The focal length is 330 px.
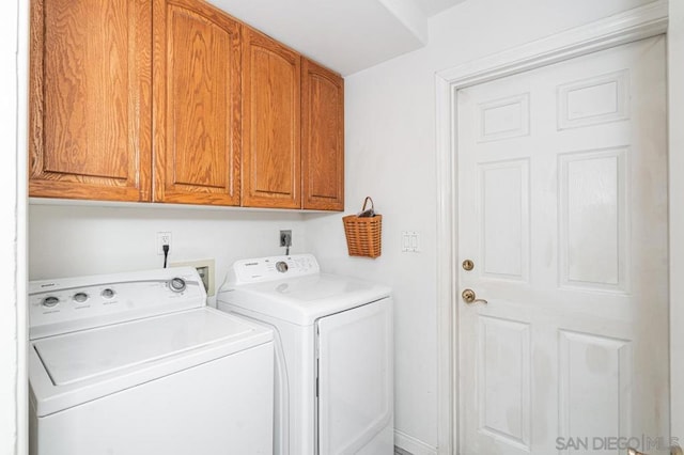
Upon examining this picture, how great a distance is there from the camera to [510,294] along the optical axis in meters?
1.58

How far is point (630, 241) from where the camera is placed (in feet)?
4.30

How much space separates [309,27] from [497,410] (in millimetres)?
2102

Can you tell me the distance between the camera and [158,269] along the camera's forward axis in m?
1.54

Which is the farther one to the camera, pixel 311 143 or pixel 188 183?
pixel 311 143

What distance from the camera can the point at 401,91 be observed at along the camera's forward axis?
6.11ft

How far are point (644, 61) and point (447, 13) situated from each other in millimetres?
887

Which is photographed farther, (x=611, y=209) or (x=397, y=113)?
(x=397, y=113)

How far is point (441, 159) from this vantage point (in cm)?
169

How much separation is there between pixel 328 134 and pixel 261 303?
3.62 ft

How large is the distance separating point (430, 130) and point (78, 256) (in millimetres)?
1758

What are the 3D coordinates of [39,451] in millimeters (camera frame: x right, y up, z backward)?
(-713, -527, -768)

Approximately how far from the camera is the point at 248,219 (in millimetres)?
2035

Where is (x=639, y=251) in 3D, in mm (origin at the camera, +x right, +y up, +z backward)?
(1175, -95, -1289)

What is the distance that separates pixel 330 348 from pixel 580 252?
115 centimetres

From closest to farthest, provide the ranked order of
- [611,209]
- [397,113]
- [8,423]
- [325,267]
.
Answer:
[8,423] → [611,209] → [397,113] → [325,267]

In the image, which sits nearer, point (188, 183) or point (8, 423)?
point (8, 423)

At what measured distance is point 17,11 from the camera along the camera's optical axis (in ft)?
1.93

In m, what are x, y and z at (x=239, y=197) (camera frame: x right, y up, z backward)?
(-0.49, 0.14, -1.55)

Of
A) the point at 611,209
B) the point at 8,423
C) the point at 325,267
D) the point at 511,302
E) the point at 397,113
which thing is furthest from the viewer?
the point at 325,267

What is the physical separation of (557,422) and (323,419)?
3.42ft

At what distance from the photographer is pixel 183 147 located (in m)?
1.35

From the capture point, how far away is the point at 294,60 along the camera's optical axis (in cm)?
179
